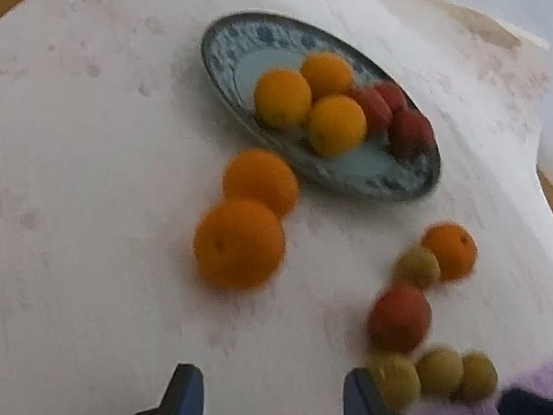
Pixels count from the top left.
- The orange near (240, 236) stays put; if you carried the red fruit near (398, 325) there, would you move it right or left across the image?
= left
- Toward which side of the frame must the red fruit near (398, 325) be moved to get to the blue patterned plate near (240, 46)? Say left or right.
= left
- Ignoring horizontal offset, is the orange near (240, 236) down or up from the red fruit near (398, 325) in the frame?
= up
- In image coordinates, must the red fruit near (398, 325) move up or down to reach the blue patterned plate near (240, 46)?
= up
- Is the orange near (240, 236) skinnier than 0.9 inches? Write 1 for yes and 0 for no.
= 0
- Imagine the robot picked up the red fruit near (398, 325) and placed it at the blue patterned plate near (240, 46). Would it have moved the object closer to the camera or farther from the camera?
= farther
